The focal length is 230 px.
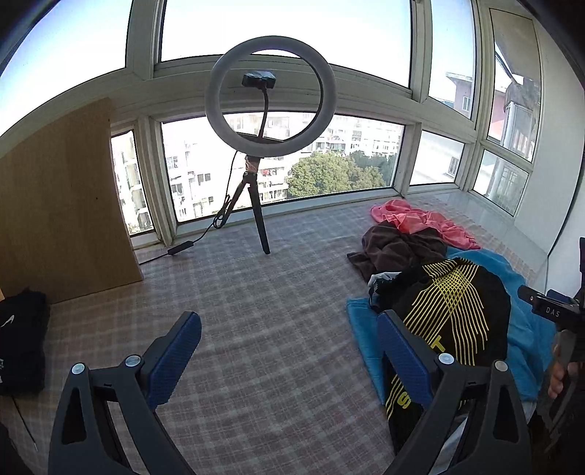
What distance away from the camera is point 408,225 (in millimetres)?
518

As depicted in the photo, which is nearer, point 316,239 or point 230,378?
point 230,378

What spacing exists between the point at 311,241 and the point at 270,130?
30.8 centimetres

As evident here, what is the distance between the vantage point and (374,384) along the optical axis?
0.27 m

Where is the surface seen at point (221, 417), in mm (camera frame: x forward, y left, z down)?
(226, 93, 235)

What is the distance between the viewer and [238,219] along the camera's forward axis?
605mm

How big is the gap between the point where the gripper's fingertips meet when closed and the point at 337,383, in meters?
0.23

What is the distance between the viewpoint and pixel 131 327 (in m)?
0.33

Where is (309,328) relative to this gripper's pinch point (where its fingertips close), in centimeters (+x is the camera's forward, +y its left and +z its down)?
(23.0, -3.5, 10.8)

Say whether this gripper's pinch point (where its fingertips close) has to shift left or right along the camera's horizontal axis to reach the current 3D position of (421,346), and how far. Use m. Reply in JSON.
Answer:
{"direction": "right", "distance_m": 0.054}

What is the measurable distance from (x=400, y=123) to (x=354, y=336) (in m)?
0.74

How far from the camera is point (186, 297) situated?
15.92 inches

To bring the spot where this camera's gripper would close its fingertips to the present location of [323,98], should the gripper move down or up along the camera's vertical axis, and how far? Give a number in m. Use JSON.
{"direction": "up", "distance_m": 0.318}

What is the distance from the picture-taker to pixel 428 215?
0.65m

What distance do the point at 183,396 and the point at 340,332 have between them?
0.28 meters

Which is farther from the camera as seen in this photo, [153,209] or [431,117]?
[431,117]

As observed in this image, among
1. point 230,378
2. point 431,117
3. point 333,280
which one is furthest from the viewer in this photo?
point 431,117

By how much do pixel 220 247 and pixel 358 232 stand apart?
0.37m

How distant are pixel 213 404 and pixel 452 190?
1447 mm

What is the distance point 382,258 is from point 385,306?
0.13 meters

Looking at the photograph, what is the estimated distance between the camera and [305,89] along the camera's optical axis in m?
0.42

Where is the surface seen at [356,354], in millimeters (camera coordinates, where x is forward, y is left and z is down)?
(317, -107, 176)

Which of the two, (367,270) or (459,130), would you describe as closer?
(367,270)

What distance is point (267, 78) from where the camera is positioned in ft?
1.20

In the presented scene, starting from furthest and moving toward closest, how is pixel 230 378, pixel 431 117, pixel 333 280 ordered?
pixel 431 117, pixel 333 280, pixel 230 378

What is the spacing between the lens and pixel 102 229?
0.34m

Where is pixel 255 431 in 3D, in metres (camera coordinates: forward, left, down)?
(0.215, 0.044, 0.245)
